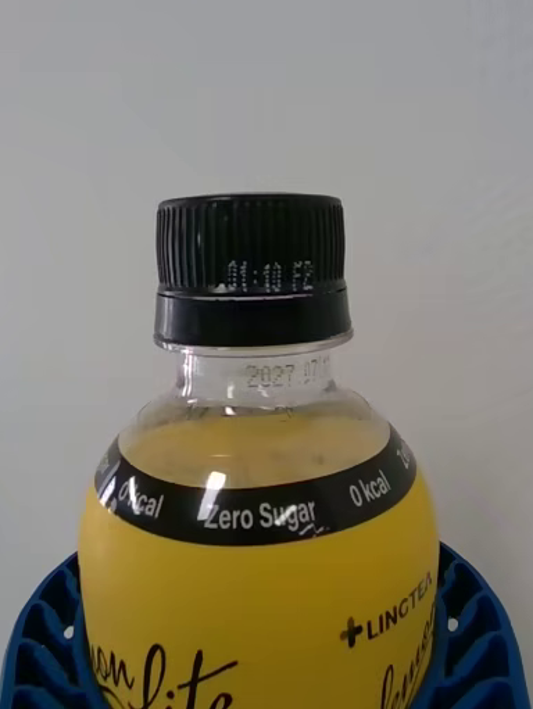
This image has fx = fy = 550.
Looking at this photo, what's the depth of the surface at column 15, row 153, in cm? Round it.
Close to 31 cm.
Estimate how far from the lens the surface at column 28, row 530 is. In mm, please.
It's 382 mm away.
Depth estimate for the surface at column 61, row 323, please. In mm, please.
The depth is 318 mm.
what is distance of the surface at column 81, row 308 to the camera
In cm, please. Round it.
About 31 cm.
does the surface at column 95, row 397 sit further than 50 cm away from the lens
No
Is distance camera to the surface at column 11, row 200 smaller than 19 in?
Yes
